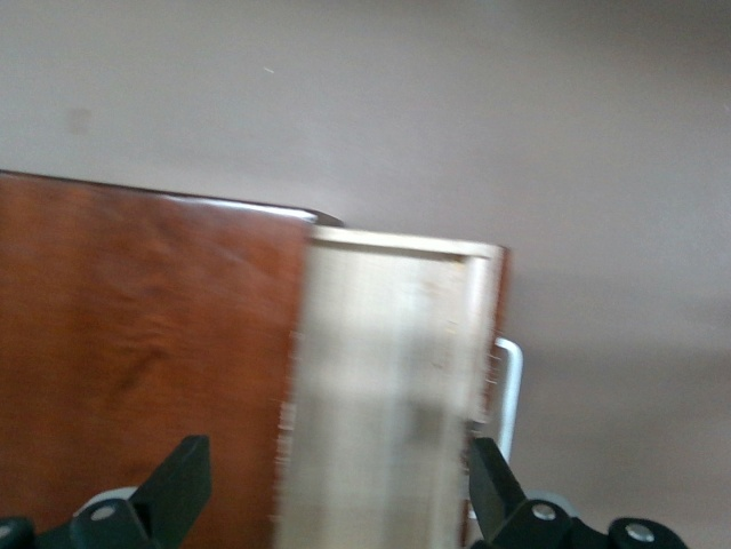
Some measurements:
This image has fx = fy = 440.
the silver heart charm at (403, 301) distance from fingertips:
Silver heart charm not found.
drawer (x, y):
(388, 378)
